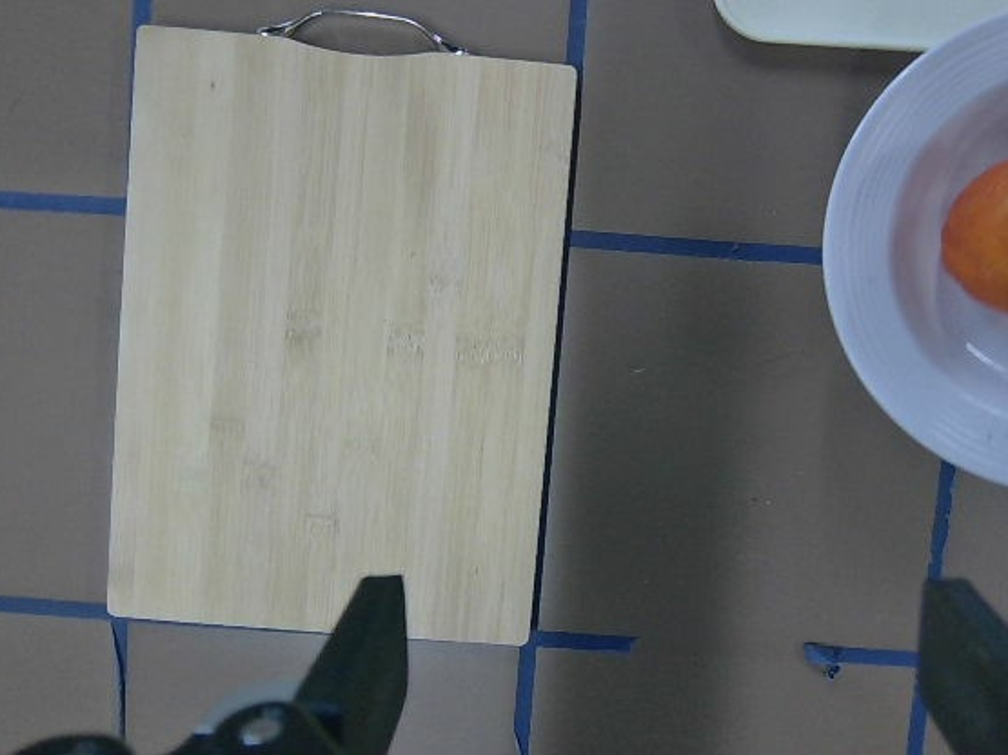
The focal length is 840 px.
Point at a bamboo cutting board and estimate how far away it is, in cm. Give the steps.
Location: (336, 320)
Endpoints: (318, 632), (360, 12)
Span in pixels = sqrt((360 - 318)**2 + (632 - 12)**2) = 621 px
Real span ~ 35.5 cm
Depth = focal length * real span / span in pixels = 840 * 35.5 / 621 = 48.0 cm
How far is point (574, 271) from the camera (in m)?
0.486
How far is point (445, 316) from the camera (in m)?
0.478
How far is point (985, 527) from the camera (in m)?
0.500
